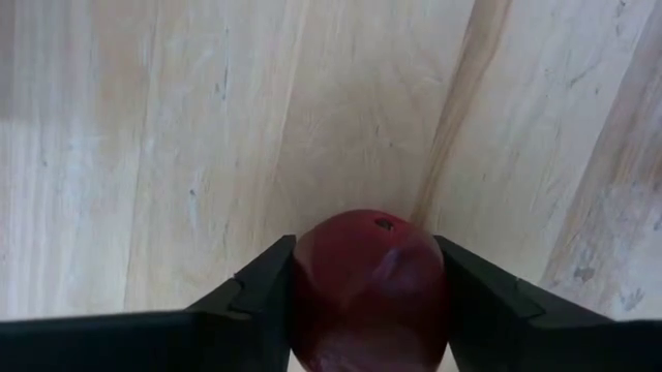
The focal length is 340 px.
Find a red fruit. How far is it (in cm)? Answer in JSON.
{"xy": [370, 293], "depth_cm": 7.4}
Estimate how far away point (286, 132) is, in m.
0.107
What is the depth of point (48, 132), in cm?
11.5
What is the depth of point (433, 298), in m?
0.078
